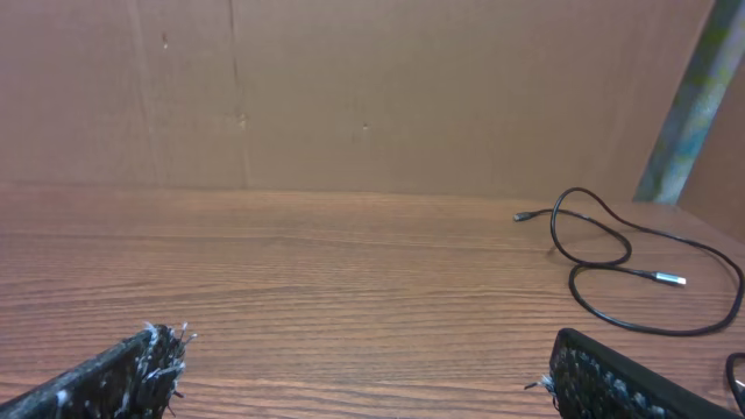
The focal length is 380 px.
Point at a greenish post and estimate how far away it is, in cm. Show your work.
Pixel: (693, 94)
Edge pixels: (675, 94), (716, 111)
Size in pixels = √((716 − 675)² + (111 − 94)²) = 44 px
True size ≈ 6.9 cm
Depth = focal length × true size ÷ size in pixels = 380 × 6.9 ÷ 44 = 59.6 cm
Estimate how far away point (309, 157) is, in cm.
61.9
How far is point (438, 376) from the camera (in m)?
0.309
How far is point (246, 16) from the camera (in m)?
0.529
